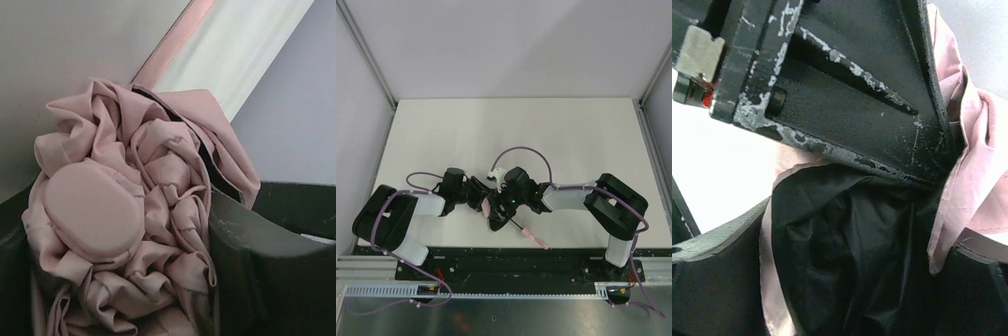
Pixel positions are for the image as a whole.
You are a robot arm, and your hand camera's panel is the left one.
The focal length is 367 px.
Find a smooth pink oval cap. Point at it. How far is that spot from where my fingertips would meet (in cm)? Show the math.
Where the fingertips would meet: pixel (122, 162), depth ≈ 14.9 cm
Smooth pink oval cap: pixel (92, 216), depth ≈ 8.2 cm
Forward = object depth - fingertip depth = 8.2 - 14.9 = -6.7 cm
Right of the fingertips ≈ -0.6 cm
Down from the fingertips ≈ 0.4 cm
Straight-line distance = sqrt(forward^2 + right^2 + down^2) = sqrt((-6.7)^2 + (-0.6)^2 + 0.4^2) = 6.7 cm
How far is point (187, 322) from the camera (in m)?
0.08
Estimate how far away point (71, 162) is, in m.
0.09
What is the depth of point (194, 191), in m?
0.10
